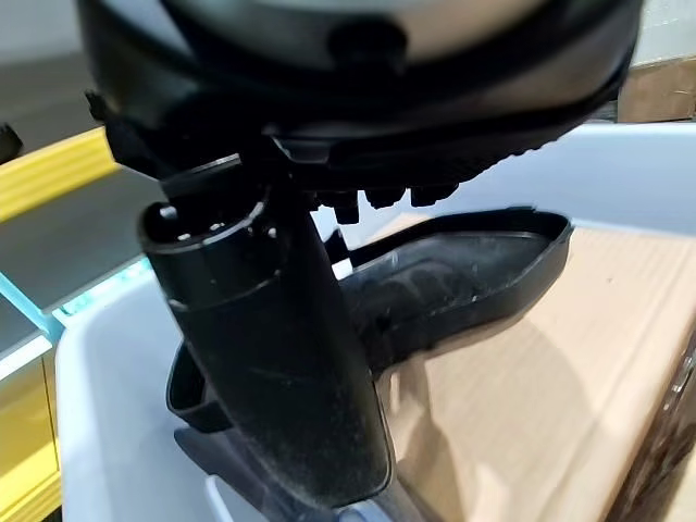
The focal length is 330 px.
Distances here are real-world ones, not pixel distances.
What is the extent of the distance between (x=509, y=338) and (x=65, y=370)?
0.26 m

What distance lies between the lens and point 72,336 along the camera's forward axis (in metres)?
0.21

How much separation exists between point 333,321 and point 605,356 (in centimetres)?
15.9

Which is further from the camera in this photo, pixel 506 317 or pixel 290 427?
pixel 506 317

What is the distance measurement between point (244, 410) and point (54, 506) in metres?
0.63

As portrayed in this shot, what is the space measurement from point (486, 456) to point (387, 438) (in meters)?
0.07

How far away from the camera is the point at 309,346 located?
0.06 meters

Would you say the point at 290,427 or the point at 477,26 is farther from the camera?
the point at 290,427

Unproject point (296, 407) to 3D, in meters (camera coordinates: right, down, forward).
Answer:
(-0.011, 0.028, 0.067)

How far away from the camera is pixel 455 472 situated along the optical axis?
0.13 m

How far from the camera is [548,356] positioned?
16.5 cm

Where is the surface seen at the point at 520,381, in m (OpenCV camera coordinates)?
(0.083, 0.054, 0.159)

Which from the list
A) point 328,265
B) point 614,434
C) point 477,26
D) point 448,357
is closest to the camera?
point 477,26

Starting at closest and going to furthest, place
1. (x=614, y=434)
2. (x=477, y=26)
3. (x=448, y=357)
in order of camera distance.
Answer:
(x=477, y=26), (x=614, y=434), (x=448, y=357)

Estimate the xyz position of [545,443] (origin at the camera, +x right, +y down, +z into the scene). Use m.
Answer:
(0.080, 0.072, 0.134)

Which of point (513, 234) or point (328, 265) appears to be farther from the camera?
point (513, 234)

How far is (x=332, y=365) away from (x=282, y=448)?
0.02 m

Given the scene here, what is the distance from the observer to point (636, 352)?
0.15 meters

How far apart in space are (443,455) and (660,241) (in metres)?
0.20

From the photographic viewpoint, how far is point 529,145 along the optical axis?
6.1 cm

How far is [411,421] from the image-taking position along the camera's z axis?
15.8cm

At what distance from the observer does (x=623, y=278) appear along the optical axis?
0.20 meters

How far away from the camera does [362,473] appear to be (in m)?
0.08
